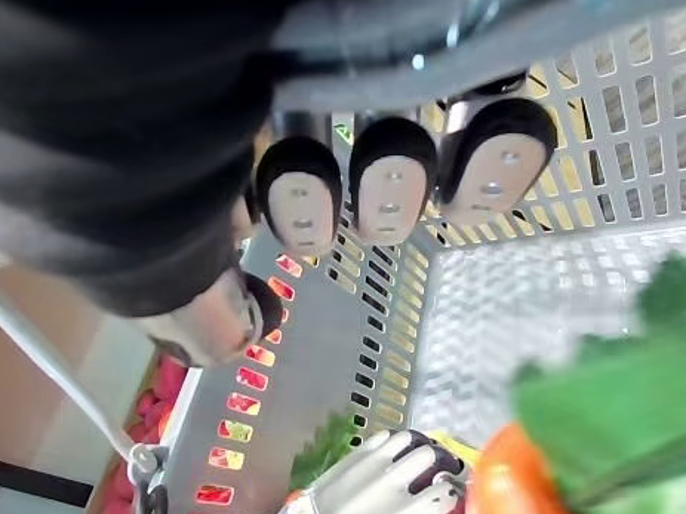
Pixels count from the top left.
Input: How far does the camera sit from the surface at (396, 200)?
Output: ~0.105 metres
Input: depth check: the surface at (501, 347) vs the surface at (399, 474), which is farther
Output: the surface at (501, 347)
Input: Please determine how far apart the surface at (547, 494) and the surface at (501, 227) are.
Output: ~0.263 metres
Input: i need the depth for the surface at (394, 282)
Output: ~0.340 metres
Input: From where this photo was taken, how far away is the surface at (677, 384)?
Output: ~0.100 metres
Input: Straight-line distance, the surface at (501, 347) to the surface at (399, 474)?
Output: ~0.167 metres
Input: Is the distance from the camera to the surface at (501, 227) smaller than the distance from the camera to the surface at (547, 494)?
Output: no
